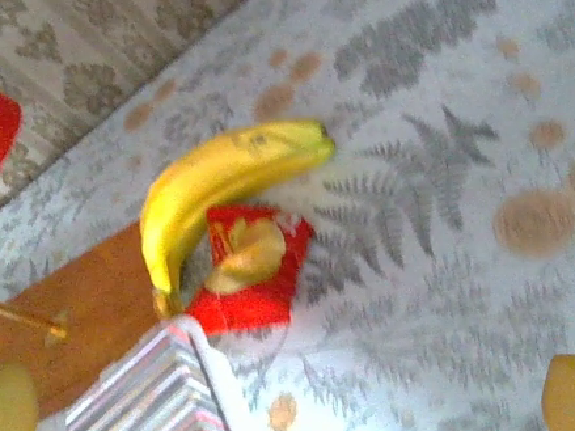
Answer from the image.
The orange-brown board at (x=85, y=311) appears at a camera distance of 40.2cm.
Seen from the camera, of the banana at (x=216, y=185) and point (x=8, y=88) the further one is point (x=8, y=88).
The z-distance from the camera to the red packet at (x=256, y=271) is 31.6cm.
